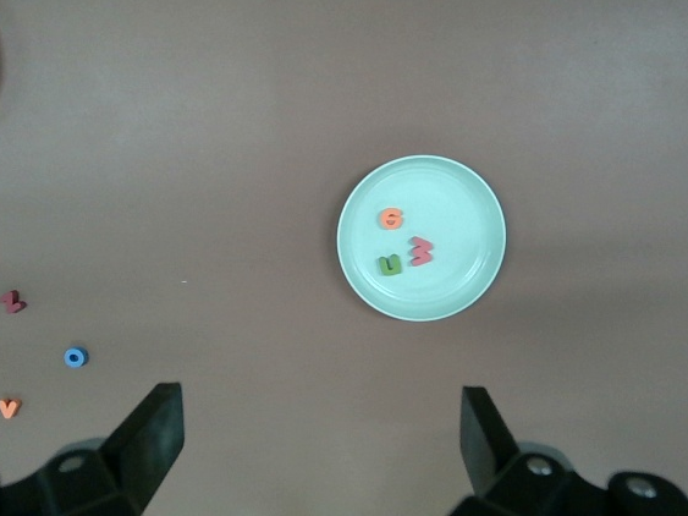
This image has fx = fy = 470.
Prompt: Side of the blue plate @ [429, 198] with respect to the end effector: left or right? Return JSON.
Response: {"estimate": "right"}

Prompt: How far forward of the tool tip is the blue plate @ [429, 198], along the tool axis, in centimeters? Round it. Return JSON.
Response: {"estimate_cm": 41}

